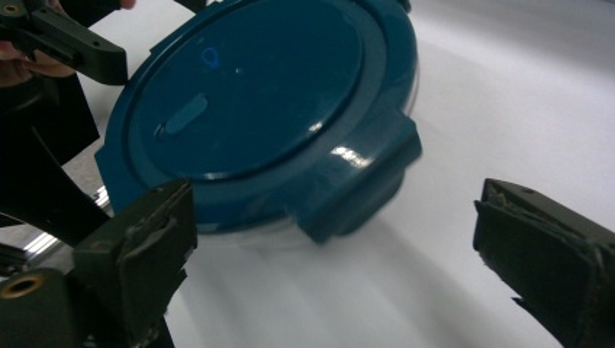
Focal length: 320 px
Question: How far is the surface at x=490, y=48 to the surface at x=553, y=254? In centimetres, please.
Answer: 17.2 cm

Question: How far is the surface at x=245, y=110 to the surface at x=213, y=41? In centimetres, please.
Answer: 5.8 cm

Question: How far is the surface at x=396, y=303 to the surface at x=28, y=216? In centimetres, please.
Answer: 43.0 cm

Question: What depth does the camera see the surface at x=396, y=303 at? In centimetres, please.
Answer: 13.9 cm

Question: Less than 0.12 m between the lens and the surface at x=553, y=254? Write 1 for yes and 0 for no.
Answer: 1

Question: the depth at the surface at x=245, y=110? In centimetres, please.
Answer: 12.4 cm

